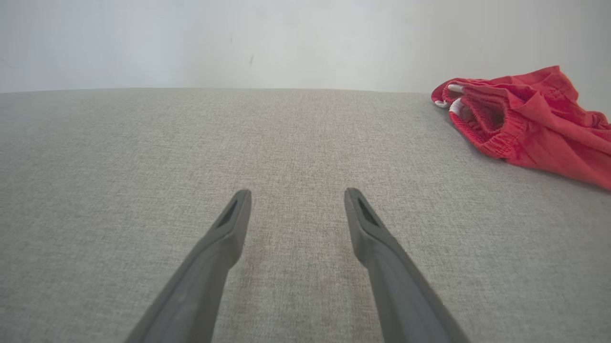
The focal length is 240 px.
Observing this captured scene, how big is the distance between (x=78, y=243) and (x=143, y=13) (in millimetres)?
458

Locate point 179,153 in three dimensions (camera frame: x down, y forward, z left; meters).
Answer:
(-0.013, 0.192, 0.103)

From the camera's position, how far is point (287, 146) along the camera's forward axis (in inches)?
7.91

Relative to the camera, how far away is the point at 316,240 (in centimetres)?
13.5

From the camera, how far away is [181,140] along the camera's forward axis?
207 mm

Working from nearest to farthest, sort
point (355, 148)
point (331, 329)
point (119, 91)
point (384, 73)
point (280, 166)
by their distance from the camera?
point (331, 329)
point (280, 166)
point (355, 148)
point (119, 91)
point (384, 73)

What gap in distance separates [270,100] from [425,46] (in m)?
0.327

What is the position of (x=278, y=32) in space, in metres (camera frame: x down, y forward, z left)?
(-0.247, 0.421, 0.047)

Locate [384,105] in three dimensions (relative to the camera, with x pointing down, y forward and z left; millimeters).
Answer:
(-77, 280, -96)

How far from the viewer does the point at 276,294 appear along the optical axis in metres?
0.114

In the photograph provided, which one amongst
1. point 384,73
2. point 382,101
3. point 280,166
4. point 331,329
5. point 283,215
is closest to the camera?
point 331,329

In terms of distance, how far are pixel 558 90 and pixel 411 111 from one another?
0.121 m

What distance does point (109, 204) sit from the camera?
5.95 inches

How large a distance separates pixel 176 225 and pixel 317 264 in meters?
0.087

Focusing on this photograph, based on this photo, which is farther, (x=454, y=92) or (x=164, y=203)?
(x=454, y=92)

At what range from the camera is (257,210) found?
149 millimetres

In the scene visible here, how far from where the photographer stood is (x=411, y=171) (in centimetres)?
18.1

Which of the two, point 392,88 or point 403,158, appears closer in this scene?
point 403,158

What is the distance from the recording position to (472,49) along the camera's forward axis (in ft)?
1.376

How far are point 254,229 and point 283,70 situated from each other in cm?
39.8

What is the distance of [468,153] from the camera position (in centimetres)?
20.0

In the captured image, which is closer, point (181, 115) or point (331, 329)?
point (331, 329)

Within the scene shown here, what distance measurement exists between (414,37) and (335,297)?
462 millimetres
